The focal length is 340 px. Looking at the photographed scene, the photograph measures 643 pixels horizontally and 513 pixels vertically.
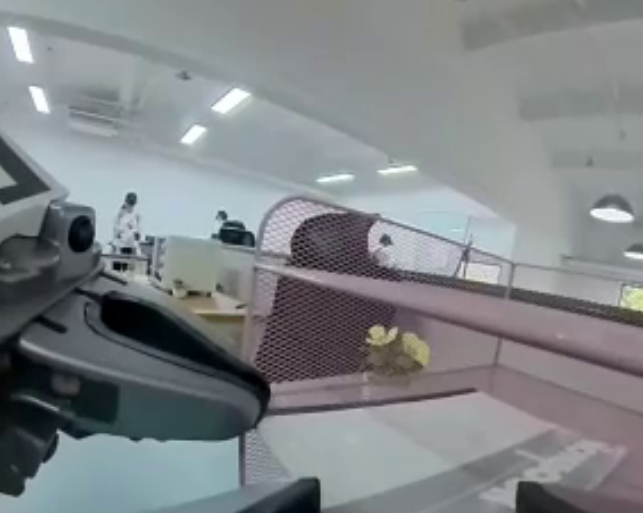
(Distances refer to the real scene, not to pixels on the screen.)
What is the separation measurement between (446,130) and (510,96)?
1.003 meters

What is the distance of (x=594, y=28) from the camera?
2.366 m

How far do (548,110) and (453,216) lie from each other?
218.5 cm

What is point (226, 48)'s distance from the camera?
2683 millimetres

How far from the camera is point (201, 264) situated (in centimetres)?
168.8

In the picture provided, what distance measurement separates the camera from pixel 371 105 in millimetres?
3342

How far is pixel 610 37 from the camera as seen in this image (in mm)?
2340

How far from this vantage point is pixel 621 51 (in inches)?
93.38

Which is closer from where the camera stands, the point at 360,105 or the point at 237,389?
the point at 237,389

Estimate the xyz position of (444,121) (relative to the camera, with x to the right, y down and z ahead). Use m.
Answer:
(1.304, -1.569, 3.661)

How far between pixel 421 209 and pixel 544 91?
2607 millimetres

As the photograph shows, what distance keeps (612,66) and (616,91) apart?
360mm

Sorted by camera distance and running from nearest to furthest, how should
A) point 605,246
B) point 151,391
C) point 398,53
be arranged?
point 151,391
point 398,53
point 605,246

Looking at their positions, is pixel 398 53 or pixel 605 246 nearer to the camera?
pixel 398 53

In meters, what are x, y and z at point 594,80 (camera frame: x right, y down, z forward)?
(2.776, -2.093, 2.855)

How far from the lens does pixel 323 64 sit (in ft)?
9.837

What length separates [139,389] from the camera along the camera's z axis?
12.1cm
